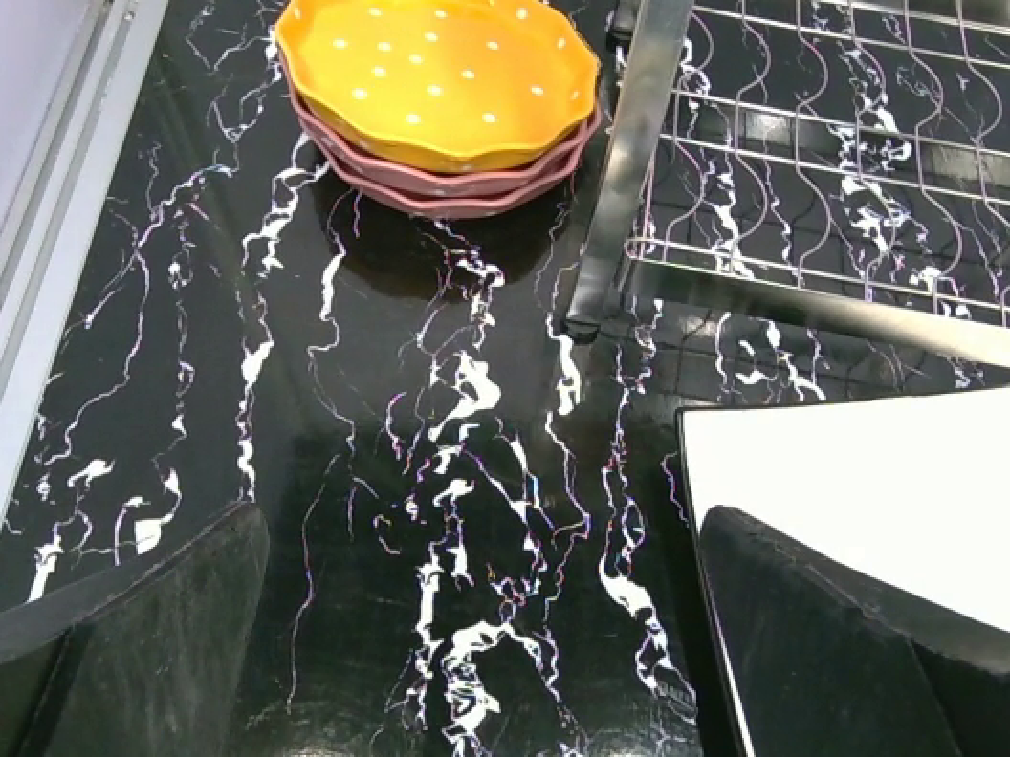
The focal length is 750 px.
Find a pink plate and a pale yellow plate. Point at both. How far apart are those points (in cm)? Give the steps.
Pink plate: at (410, 180), depth ≈ 42.7 cm
Pale yellow plate: at (435, 65), depth ≈ 46.3 cm
Difference in the image plane ≈ 8.5 cm
Depth difference = 46.3 − 42.7 = 3.6 cm
Total distance = √(difference in the image plane² + depth difference²) = √(8.5² + 3.6²) = 9.2 cm
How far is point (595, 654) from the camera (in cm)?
36.5
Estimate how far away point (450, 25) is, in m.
0.490
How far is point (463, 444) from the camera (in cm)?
40.8
